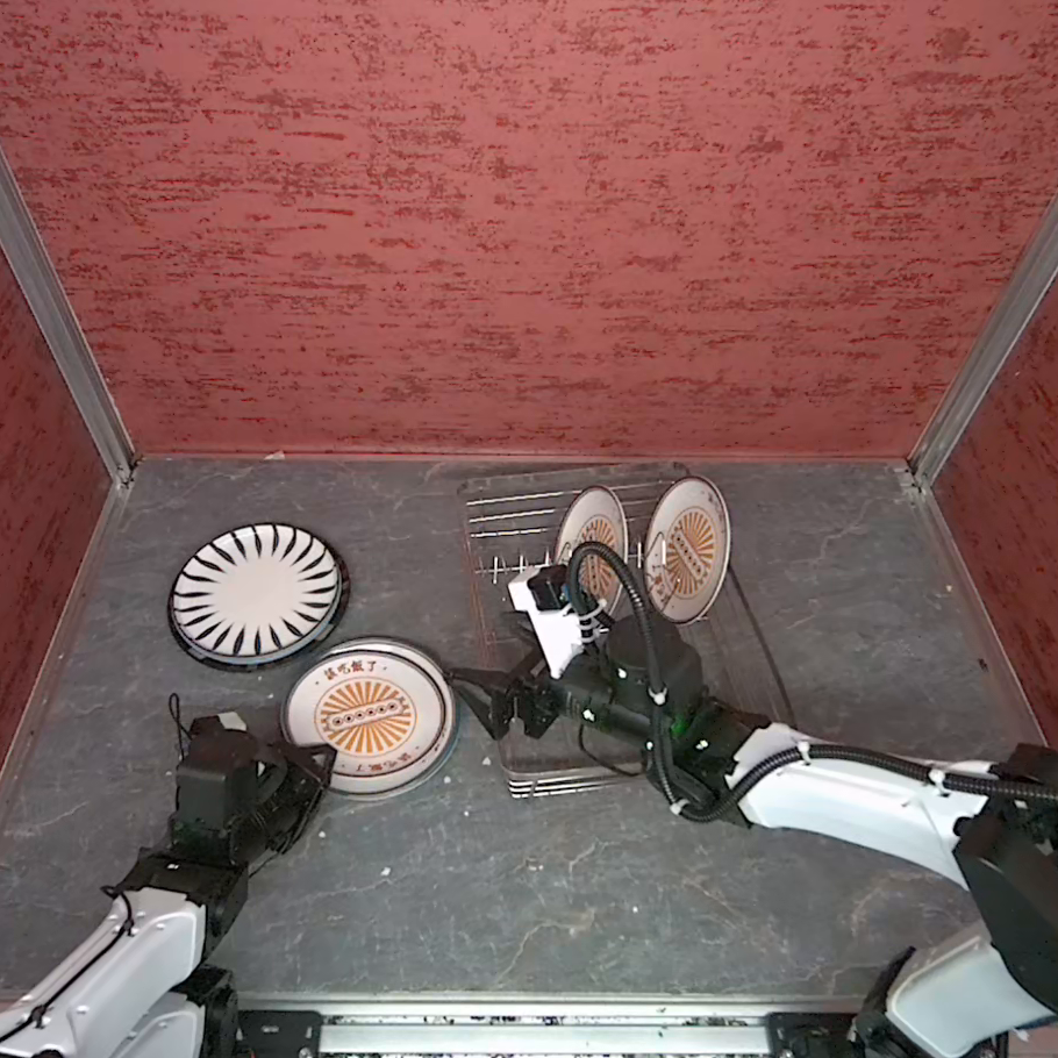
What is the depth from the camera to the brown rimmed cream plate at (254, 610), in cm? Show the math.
Physical span: about 22.3 cm
Edge pixels: (164, 610), (345, 610)
Apparent span = 345 - 164 = 181 px
Focal length: about 840 px
Distance from the camera = focal length * physical span / apparent span = 840 * 22.3 / 181 = 103.5 cm
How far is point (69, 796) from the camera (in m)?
0.915
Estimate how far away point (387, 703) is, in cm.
96.3
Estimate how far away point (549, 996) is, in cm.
79.3
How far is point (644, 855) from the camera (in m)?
0.878
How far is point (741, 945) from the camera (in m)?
0.822
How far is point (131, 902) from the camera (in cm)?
60.1
